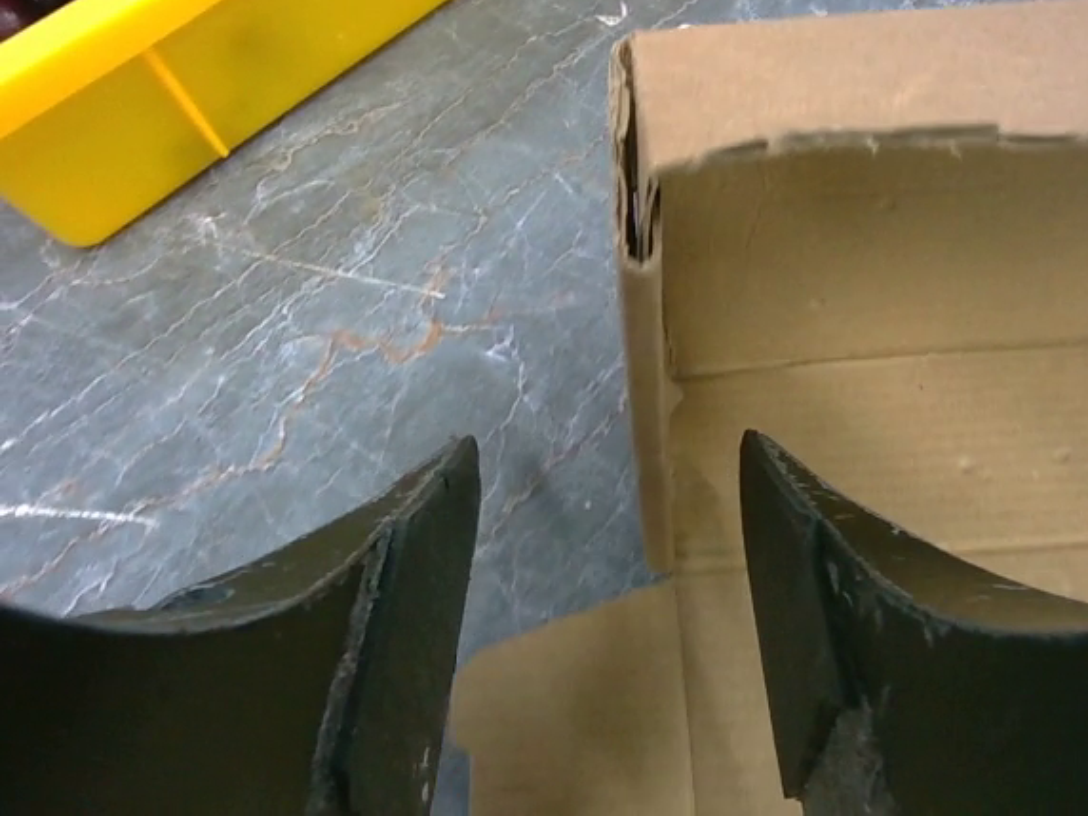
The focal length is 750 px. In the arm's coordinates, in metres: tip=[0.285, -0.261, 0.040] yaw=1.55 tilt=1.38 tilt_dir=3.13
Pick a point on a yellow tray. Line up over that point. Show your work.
Yellow tray: at (145, 78)
Spot straight below the gripper: (618, 506)
Gap right in the picture ≈ -0.117 m
Gap up in the picture ≈ 0.101 m
Picture right, in the arm's axes = (cos(yaw), sin(yaw)) = (cos(1.55), sin(1.55)) = (0.021, 1.000)
Picture up, in the arm's axes = (-sin(yaw), cos(yaw)) = (-1.000, 0.021)
Move = gap right × picture right + gap up × picture up = -0.117 × (0.021, 1.000) + 0.101 × (-1.000, 0.021) = (-0.103, -0.115) m
Goal = tip + move = (0.285, -0.261) + (-0.103, -0.115) = (0.182, -0.376) m
Distance to move = √((-0.103)² + (-0.115)²) = 0.154 m
Lined up to begin with (within 0.02 m)? 0.154 ≥ 0.02, so no
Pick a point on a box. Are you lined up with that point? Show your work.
Box: at (1012, 301)
Spot straight below the gripper: (618, 506)
Gap right in the picture ≈ 0.094 m
Gap up in the picture ≈ 0.041 m
Picture right, in the arm's axes = (cos(yaw), sin(yaw)) = (cos(1.55), sin(1.55)) = (0.021, 1.000)
Picture up, in the arm's axes = (-sin(yaw), cos(yaw)) = (-1.000, 0.021)
Move = gap right × picture right + gap up × picture up = 0.094 × (0.021, 1.000) + 0.041 × (-1.000, 0.021) = (-0.039, 0.095) m
Goal = tip + move = (0.285, -0.261) + (-0.039, 0.095) = (0.246, -0.166) m
Distance to move = √((-0.039)² + 0.095²) = 0.103 m
Lined up (within 0.02 m)? 0.103 ≥ 0.02, so no
